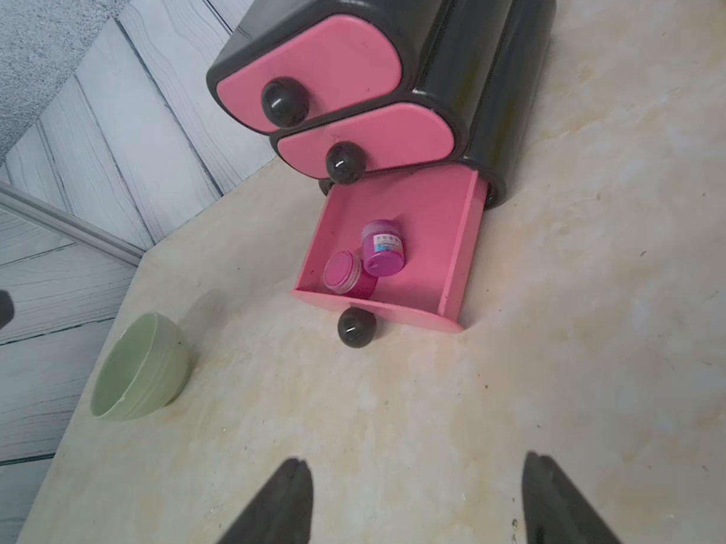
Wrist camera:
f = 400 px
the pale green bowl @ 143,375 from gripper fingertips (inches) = 16.8
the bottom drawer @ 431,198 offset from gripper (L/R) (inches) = right: 0.3
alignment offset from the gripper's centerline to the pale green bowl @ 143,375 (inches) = left: 11.1, down: 8.4
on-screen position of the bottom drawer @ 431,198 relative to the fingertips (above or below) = above
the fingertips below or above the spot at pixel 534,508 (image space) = above
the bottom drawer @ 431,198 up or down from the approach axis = down
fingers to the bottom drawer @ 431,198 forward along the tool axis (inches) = 9.8
